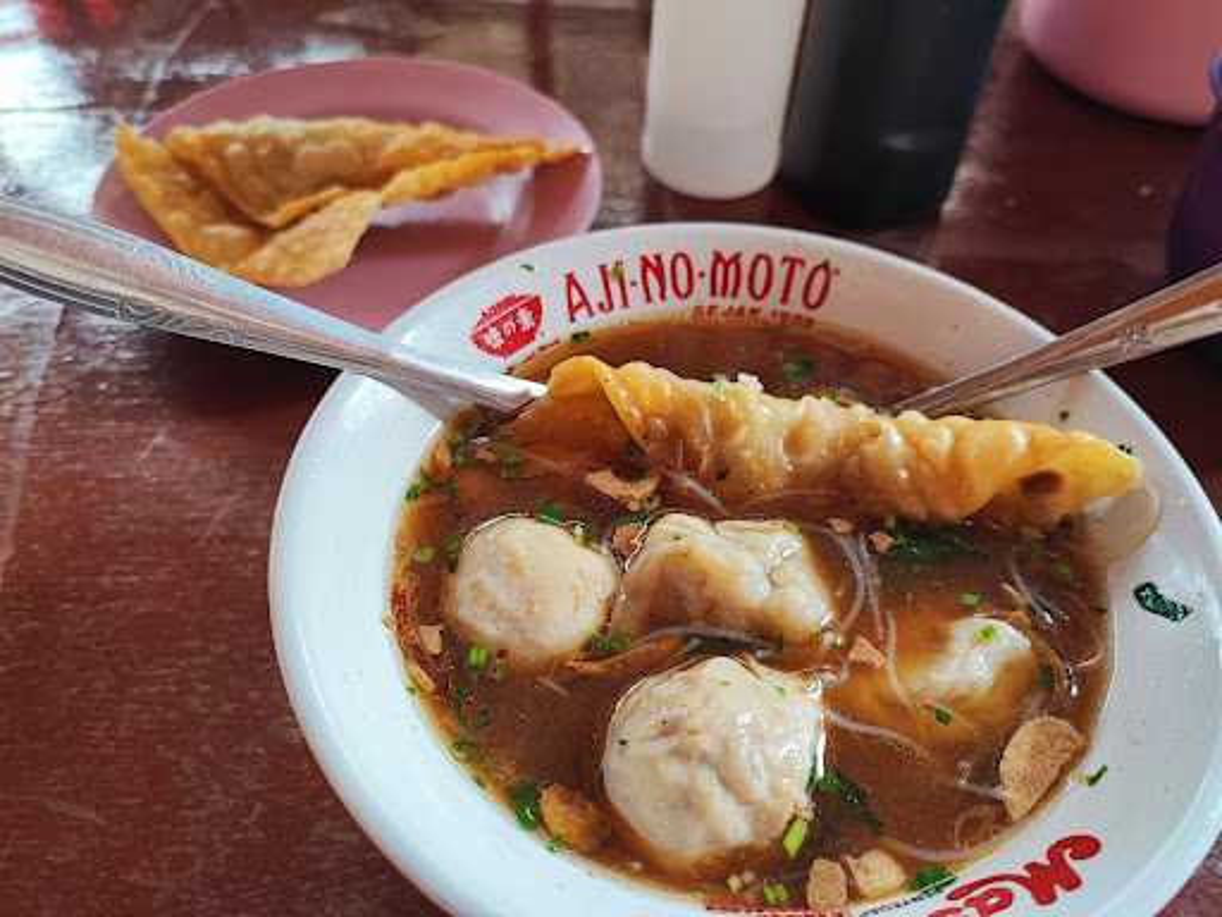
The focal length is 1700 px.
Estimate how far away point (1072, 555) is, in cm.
38.6
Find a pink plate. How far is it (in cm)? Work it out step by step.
Location: (428, 225)
Opposite edges: (113, 168), (600, 192)
Span in the image = sqrt((600 - 113)**2 + (192 - 168)**2) = 488 px
Actual span ~ 14.3 cm
Distance from the camera = focal length * actual span / span in the image = 1700 * 14.3 / 488 = 49.8 cm
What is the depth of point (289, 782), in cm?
36.0
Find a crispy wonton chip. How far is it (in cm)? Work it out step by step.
Location: (836, 447)
Opposite edges: (535, 404), (1127, 490)
Span in the image = sqrt((1127 - 535)**2 + (490 - 404)**2) = 598 px
Actual span ~ 13.9 cm
Distance from the camera = focal length * actual span / span in the image = 1700 * 13.9 / 598 = 39.5 cm
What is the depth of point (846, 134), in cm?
49.0
